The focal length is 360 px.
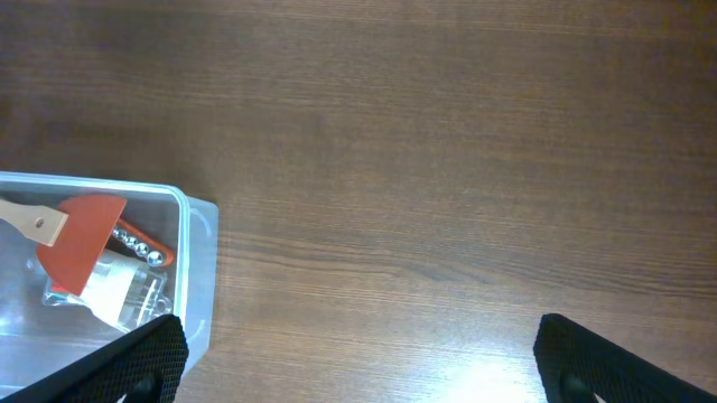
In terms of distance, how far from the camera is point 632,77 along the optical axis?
397mm

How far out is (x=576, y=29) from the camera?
15.79 inches

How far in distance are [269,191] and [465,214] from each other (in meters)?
0.213

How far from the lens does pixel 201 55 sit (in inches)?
15.97

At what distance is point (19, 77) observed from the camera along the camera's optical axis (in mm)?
407

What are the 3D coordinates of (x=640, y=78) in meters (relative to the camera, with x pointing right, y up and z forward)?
(0.314, 0.134, 0.397)

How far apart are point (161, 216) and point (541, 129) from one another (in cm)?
42.6

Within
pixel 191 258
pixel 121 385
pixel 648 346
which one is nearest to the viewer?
pixel 121 385

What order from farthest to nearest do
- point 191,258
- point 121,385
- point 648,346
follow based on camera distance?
point 648,346 → point 191,258 → point 121,385

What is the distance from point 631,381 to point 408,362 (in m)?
0.351

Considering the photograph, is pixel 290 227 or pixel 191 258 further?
pixel 290 227

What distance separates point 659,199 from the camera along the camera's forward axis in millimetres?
389

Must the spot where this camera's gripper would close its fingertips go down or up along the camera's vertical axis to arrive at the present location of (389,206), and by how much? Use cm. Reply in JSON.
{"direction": "up", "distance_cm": 2.8}

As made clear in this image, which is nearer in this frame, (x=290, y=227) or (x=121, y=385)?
(x=121, y=385)

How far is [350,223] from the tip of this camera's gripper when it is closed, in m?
0.298

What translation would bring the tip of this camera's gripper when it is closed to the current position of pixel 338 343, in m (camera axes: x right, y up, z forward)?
(-0.017, -0.117, 0.292)

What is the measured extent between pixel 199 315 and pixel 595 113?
0.465 metres

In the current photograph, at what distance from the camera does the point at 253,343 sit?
388 millimetres

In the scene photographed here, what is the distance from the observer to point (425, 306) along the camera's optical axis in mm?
387

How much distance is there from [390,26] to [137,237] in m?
0.354

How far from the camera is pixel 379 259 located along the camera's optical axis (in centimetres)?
39.0

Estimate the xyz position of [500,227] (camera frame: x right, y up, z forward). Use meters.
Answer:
(0.156, -0.030, 0.390)

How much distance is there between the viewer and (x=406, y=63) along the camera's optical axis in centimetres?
40.2

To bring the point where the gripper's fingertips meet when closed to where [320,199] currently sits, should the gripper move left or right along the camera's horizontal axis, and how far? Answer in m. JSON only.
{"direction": "left", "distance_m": 0.037}

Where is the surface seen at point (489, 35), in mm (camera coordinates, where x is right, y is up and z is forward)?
(149, 184, 402)

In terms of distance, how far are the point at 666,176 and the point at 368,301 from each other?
1.150 ft

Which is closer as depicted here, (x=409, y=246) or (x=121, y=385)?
(x=121, y=385)
